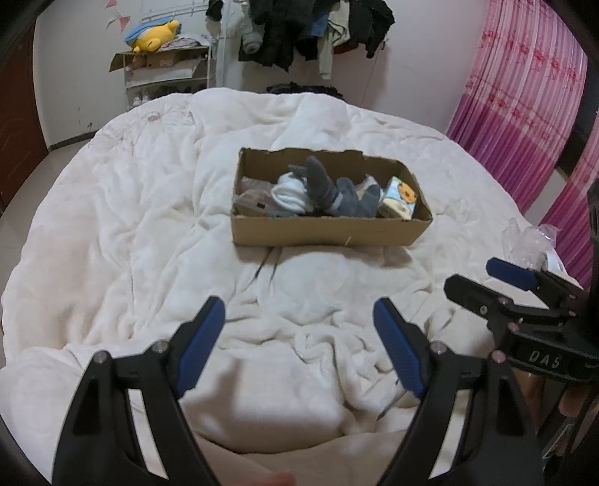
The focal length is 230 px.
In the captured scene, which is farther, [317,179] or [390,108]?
[390,108]

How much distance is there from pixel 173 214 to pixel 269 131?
1.212 feet

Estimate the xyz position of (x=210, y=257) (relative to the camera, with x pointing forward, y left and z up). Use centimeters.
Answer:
(27.1, 10.4, -1.7)

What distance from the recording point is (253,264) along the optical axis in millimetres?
286

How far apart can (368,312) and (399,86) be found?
2426 millimetres

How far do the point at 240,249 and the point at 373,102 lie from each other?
230.4cm

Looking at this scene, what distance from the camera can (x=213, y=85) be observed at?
150.3cm

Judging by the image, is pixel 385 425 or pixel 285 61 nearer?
pixel 385 425

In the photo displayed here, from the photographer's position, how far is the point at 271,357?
20.5 cm

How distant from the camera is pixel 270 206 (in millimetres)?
253

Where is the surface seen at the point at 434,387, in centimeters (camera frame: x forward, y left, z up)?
(5.2, -4.4, -4.6)

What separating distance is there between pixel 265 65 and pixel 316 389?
1.766m

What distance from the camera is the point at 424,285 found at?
0.312m

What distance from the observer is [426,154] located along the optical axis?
71.9cm

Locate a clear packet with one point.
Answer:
(255,196)

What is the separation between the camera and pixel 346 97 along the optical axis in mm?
1828

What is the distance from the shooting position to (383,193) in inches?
11.42

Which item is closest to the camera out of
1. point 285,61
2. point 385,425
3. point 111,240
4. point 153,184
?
point 385,425
